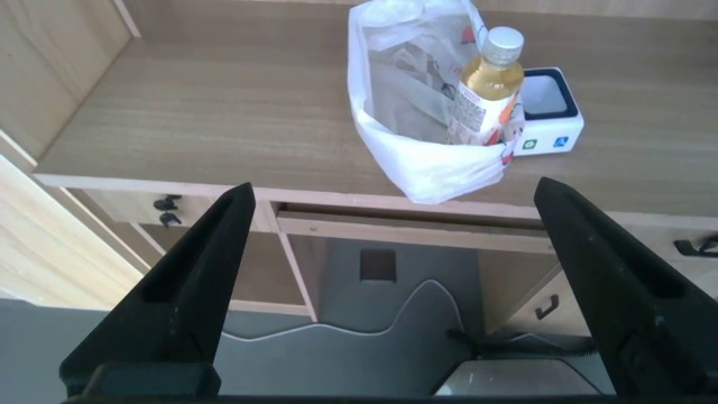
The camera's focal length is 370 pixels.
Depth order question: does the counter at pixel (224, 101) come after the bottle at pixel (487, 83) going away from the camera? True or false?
true
